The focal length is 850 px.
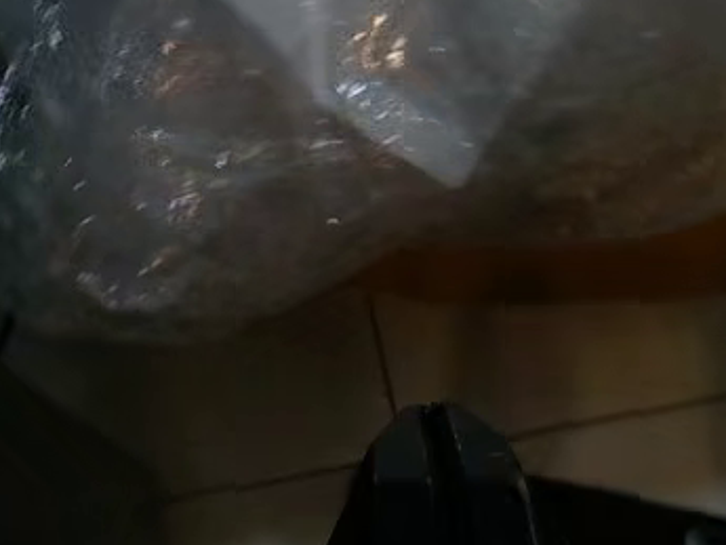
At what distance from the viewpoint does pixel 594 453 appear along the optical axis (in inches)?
25.31

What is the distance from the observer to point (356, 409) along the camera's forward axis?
647 millimetres

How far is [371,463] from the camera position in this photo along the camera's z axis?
0.293ft

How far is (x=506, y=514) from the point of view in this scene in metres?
0.078

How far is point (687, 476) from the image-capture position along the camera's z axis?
64.4cm

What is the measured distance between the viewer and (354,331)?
668mm

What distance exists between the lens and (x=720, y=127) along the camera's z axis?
1.167ft

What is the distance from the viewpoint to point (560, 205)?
0.373 meters
